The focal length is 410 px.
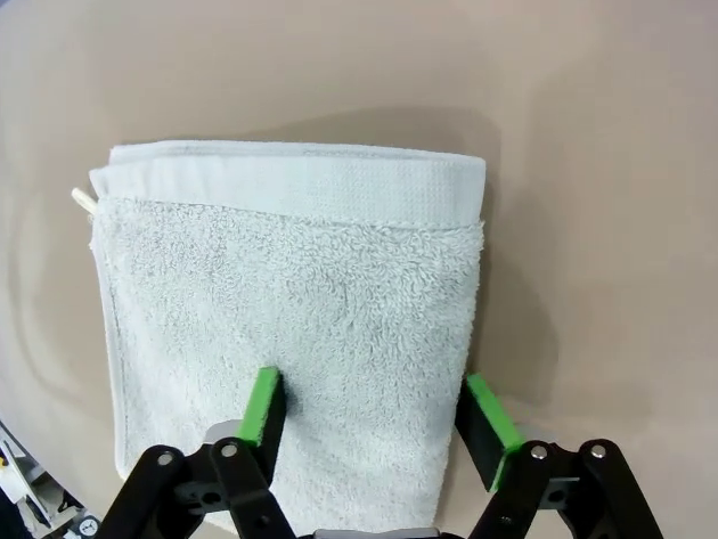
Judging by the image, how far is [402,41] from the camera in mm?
118

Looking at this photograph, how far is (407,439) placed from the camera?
13.0cm

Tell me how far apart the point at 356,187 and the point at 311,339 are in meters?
0.051

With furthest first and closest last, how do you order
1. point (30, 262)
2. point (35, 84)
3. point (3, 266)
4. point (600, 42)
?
1. point (3, 266)
2. point (30, 262)
3. point (35, 84)
4. point (600, 42)

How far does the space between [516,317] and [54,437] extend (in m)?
0.495

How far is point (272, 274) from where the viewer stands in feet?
0.431

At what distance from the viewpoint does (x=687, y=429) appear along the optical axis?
11.5cm

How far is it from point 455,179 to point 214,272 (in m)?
0.089

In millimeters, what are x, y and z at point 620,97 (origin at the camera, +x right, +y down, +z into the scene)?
(78, -52, 98)

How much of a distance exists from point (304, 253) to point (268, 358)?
42 mm

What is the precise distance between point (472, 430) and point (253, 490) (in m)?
0.069

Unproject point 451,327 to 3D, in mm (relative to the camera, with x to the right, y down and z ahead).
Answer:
(27, 17, 116)

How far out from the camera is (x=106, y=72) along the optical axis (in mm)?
167

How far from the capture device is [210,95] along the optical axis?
149mm

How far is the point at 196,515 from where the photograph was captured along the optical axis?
9.3cm

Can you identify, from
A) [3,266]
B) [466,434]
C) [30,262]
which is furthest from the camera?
[3,266]

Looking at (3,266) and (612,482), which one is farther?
(3,266)

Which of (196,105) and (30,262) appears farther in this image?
(30,262)

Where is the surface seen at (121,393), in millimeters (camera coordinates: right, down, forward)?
(-127, 66, 189)

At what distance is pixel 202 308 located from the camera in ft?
0.487

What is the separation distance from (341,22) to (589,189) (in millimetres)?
97

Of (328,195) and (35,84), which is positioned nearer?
(328,195)

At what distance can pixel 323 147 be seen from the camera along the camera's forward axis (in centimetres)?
13.0
